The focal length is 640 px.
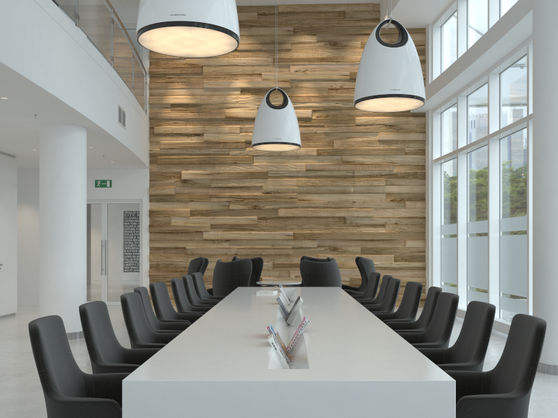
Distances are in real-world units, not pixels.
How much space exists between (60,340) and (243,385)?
115cm

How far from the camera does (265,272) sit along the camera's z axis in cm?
1413

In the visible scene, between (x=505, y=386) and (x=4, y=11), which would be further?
(x=4, y=11)

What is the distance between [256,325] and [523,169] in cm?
636

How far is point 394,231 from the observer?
46.0ft

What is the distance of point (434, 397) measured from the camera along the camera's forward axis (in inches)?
111

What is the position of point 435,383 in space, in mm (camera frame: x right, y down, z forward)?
(702, 785, 2813)

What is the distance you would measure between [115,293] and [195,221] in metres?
2.47

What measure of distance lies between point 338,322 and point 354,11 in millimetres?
10802

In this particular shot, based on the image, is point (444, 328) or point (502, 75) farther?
point (502, 75)

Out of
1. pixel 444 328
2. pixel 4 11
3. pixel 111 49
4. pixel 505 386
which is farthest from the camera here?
pixel 111 49

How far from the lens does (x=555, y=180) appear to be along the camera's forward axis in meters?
6.63

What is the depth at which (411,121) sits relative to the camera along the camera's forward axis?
555 inches

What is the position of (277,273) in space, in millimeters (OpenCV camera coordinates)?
(-24, 1447, 14106)

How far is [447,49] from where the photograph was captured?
530 inches

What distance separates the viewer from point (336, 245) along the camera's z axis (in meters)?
14.1

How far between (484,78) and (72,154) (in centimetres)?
687

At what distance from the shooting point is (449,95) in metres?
12.6

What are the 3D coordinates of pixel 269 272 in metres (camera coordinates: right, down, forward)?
(-0.22, 1.42, 14.12)

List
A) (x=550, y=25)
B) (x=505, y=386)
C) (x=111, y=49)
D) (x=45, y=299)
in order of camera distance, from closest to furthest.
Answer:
(x=505, y=386), (x=550, y=25), (x=45, y=299), (x=111, y=49)

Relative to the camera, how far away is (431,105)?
13427 mm

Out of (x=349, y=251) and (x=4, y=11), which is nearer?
(x=4, y=11)

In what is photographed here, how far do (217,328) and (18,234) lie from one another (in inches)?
443
